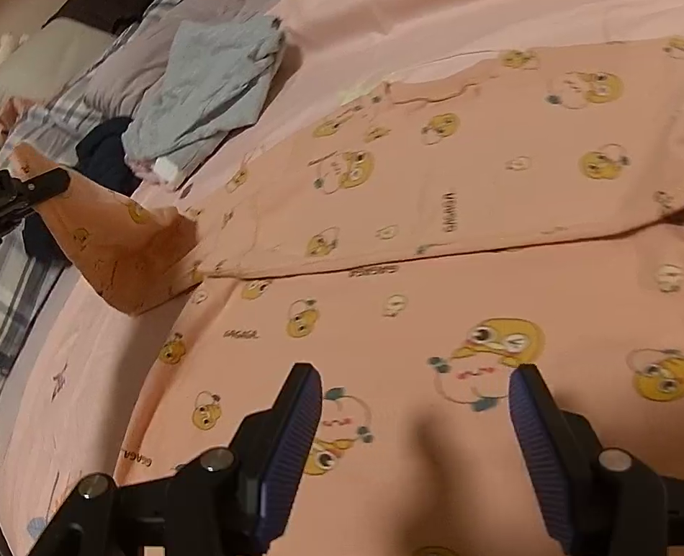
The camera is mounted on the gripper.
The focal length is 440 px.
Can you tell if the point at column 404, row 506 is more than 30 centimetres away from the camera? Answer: Nope
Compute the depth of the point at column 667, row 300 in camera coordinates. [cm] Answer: Close to 13.4 centimetres.
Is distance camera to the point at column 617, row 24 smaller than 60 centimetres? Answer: Yep
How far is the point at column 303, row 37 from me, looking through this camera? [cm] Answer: About 53.2 centimetres.
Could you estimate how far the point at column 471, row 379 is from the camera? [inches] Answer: 6.7 inches or so.
